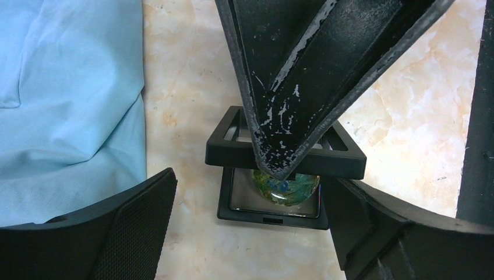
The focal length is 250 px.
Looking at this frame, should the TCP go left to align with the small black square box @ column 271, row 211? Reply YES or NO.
NO
